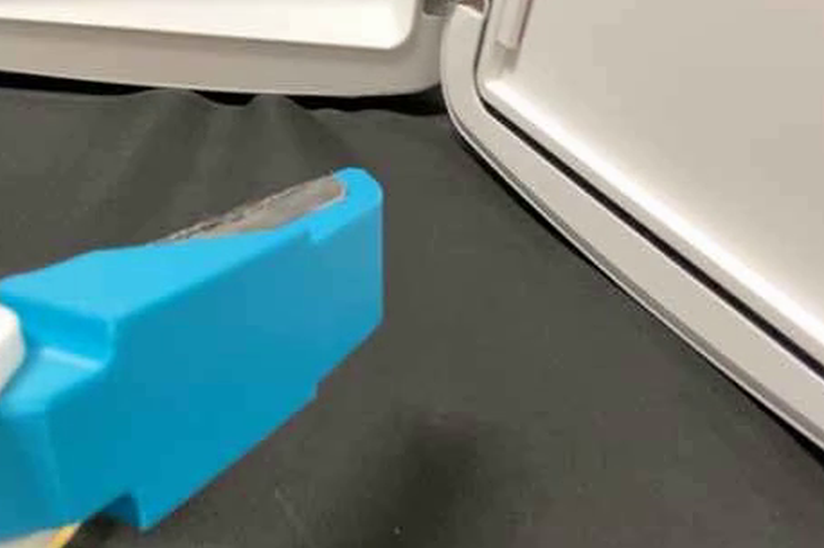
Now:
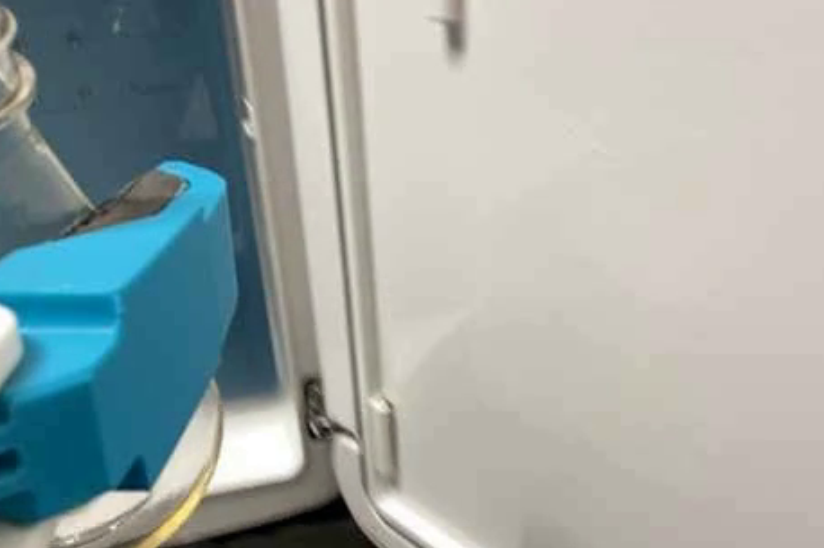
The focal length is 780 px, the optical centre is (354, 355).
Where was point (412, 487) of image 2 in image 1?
[529, 69]
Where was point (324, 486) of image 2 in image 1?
[424, 69]
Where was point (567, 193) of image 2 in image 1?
out of view
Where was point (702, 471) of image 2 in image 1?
out of view
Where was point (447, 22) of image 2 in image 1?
out of view
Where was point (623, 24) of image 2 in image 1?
out of view
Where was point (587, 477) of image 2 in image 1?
[763, 27]
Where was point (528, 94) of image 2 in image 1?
out of view
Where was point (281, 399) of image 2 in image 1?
out of view
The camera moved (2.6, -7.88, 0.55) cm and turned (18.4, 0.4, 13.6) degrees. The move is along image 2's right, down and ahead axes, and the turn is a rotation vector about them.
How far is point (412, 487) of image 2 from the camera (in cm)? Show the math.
Same point in image 1: (529, 69)
Lens distortion: small
With the camera's turn undone = (529, 69) rotated by (-18.4, -0.4, -13.6) degrees = (473, 300)
Disparity in y = 300 − 487 = -187 px
Pixels from centre = 300 − 355 = -55 px
Depth = (focal length × move down − pixels from centre × move ahead) ÷ disparity = (780 × (-7.88) − (-55) × 0.55) ÷ (-187) = (-6146.4 − (-30.25)) ÷ (-187) = -6116.15 ÷ (-187) = 32.7 cm
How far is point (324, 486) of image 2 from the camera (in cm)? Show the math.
Same point in image 1: (424, 69)
Lens distortion: small
With the camera's turn undone = (424, 69) rotated by (-18.4, -0.4, -13.6) degrees = (378, 322)
Disparity in y = 322 − 486 = -164 px
Pixels from centre = 322 − 355 = -33 px
Depth = (focal length × move down − pixels from centre × move ahead) ÷ disparity = (780 × (-7.88) − (-33) × 0.55) ÷ (-164) = (-6146.4 − (-18.15)) ÷ (-164) = -6128.25 ÷ (-164) = 37.4 cm
